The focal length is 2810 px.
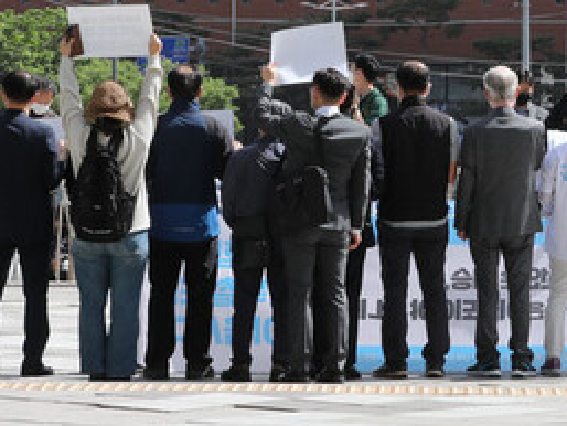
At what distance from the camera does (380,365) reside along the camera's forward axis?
14785mm

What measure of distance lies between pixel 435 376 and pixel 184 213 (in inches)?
68.2

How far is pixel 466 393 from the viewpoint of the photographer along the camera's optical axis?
13.2 metres

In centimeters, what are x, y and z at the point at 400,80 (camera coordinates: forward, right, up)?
(1418, 59, 67)

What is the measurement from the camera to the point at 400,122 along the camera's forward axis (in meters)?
14.1

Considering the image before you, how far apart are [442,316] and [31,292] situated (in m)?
2.09

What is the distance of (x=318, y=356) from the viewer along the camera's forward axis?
13850 mm

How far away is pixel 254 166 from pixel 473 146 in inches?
49.6

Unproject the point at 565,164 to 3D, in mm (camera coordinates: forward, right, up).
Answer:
(14506, 1462, 252)

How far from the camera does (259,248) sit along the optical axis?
13.7m

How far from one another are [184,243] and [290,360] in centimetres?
78

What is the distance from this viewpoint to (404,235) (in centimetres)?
1420

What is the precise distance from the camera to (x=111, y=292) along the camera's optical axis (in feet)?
45.8

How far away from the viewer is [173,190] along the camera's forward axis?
13639mm

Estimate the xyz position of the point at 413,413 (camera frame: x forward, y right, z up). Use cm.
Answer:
(1205, 56, -86)

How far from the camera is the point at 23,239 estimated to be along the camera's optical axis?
13.9 metres
